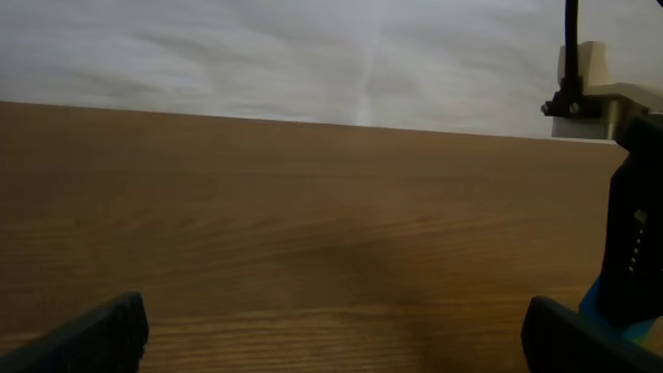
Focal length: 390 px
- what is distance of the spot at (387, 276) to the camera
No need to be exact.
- The camera sees the spot at (387, 276) at a depth of 0.37 metres.
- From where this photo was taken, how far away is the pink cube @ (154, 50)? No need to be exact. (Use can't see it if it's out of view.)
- can't see it
